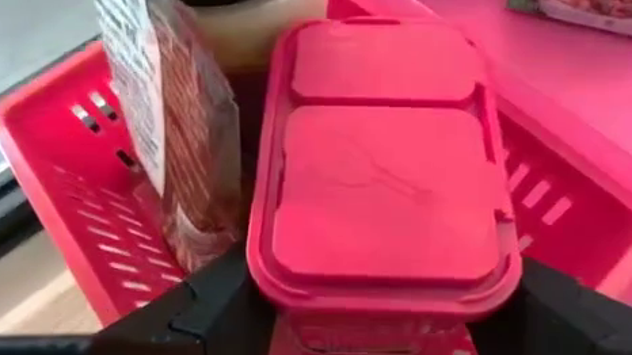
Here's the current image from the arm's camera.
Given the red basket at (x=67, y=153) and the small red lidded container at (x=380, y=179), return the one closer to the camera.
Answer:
The small red lidded container
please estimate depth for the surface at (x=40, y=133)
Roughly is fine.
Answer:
Roughly 15 cm
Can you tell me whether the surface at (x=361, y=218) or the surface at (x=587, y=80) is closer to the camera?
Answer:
The surface at (x=361, y=218)
